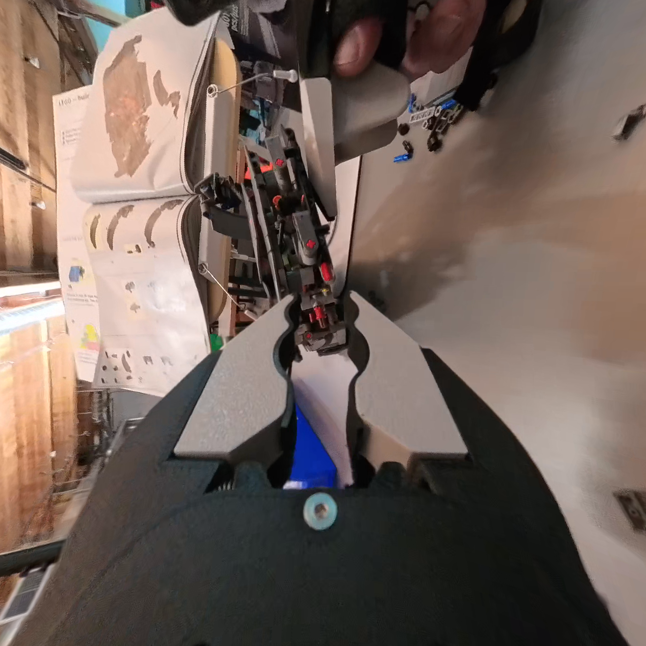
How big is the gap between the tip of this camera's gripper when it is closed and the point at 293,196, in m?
0.06

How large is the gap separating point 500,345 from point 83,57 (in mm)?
8044

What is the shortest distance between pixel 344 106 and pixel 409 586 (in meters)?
0.19

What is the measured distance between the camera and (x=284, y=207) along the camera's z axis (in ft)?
0.51

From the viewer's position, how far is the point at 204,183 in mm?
191

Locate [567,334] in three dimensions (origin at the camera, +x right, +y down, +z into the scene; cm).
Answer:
(13.7, 0.6, 15.2)

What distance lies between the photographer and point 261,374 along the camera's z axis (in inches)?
3.29

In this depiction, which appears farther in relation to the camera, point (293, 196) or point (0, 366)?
point (0, 366)

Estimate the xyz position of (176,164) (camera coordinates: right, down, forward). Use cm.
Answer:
(-16.3, -17.6, 30.0)

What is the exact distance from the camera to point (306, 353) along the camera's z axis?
1.593 feet

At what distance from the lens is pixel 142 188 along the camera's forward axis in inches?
12.70

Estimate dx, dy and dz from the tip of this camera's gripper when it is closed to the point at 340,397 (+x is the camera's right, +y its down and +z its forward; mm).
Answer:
(24, 118, 220)

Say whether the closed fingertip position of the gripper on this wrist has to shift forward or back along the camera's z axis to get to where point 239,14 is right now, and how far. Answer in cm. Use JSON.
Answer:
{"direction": "forward", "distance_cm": 25.4}

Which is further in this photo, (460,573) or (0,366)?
(0,366)

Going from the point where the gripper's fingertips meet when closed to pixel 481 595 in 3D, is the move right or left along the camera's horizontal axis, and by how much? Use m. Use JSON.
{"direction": "right", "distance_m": 0.023}

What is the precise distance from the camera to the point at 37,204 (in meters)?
4.51

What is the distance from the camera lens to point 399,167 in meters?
0.28

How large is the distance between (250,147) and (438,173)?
0.29 meters

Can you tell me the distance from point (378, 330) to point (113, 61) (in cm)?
52.2

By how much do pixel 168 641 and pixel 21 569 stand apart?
1.08m

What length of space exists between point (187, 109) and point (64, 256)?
308 millimetres

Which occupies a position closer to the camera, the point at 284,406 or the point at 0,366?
the point at 284,406

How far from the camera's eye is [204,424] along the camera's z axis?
6.9 centimetres

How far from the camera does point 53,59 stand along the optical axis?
4.38m

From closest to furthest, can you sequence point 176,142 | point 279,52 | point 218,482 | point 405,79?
point 218,482
point 405,79
point 176,142
point 279,52

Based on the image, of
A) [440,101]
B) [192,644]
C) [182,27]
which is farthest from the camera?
[182,27]

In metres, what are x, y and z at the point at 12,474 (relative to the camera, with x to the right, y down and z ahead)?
(-4.666, 2.281, 4.070)
